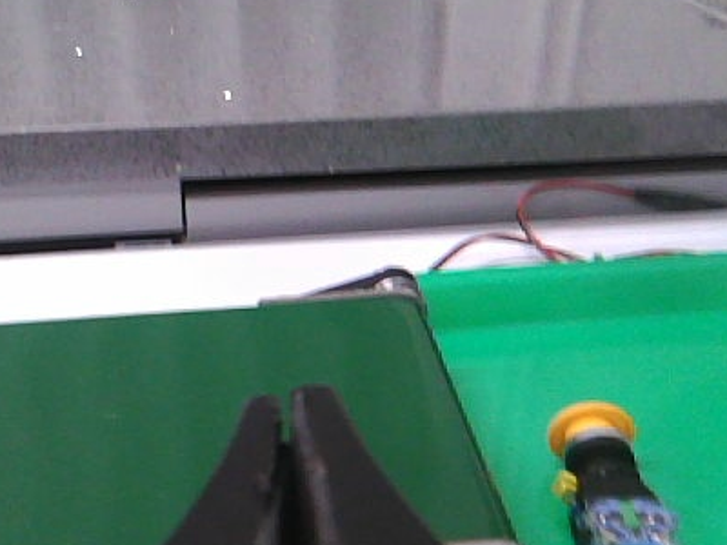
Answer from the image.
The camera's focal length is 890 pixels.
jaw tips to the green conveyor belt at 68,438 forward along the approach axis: 0.198 m
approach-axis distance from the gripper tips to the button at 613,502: 0.206 m
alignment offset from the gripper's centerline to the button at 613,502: 0.131 m right, 0.166 m down
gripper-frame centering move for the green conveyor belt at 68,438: 0.087 m left, 0.133 m down
